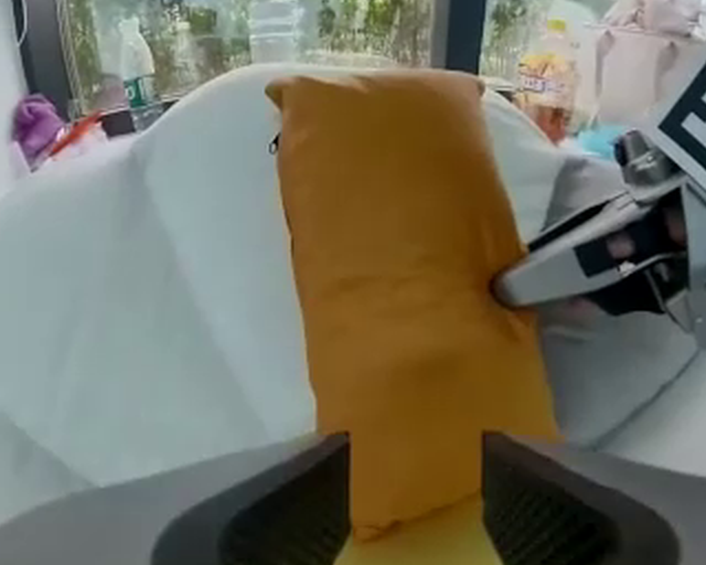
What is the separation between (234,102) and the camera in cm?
30.5

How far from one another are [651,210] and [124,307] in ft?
1.237

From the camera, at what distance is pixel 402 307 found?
0.664ft

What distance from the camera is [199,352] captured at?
0.274 metres

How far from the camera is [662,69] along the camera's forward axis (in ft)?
1.252

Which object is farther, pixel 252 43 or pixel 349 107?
pixel 252 43

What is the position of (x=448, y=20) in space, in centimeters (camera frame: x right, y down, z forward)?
(16.5, -51.5, 52.9)

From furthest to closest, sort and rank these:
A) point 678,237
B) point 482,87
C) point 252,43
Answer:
point 252,43 → point 482,87 → point 678,237

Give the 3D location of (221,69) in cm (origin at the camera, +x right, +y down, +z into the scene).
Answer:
(-35.7, -53.7, 76.9)

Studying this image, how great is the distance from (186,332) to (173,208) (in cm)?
10.8

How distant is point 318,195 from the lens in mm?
220

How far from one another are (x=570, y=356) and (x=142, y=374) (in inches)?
14.91

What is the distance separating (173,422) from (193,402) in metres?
0.025

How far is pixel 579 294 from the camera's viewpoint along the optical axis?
165 millimetres

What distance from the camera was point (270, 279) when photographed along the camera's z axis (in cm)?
28.0

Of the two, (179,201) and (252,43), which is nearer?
(179,201)

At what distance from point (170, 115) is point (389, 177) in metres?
0.244

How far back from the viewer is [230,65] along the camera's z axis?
2.519ft

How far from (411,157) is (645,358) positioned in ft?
0.926

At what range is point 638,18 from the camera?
1.356 feet

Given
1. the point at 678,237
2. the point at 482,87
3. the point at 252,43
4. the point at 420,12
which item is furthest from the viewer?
the point at 420,12

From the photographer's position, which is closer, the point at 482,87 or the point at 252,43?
the point at 482,87

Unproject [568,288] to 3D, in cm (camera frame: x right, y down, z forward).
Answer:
(12.0, 0.4, 16.1)
